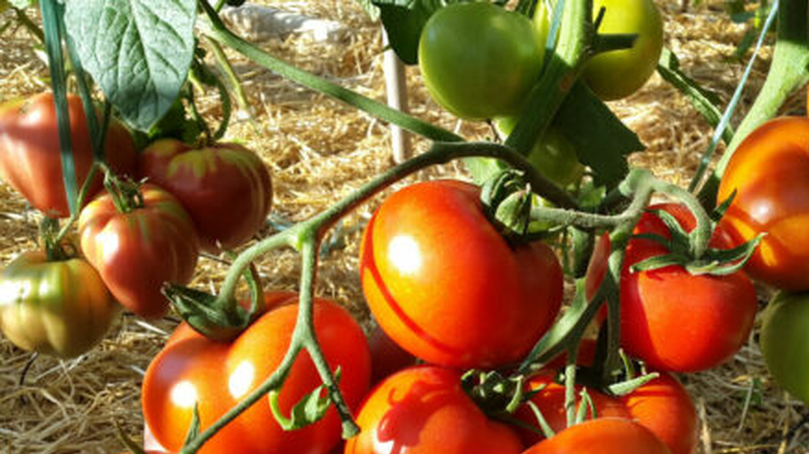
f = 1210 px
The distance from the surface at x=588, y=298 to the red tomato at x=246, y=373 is 14cm.
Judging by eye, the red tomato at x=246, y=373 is 47cm from the camera.
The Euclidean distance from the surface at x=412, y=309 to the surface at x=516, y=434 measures 7cm.
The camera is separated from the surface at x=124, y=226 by 59cm.
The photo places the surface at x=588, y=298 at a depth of 47cm.
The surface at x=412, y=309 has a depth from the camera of 45cm.
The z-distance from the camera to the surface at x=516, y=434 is 49cm.
